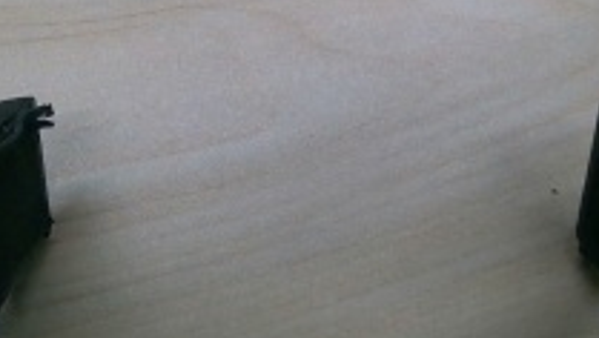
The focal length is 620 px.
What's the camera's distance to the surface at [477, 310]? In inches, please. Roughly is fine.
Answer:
4 inches
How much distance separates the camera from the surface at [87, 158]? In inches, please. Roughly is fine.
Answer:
4 inches
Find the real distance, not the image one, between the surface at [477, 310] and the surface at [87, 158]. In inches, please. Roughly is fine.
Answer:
3 inches
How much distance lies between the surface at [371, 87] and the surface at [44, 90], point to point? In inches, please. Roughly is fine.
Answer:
2 inches
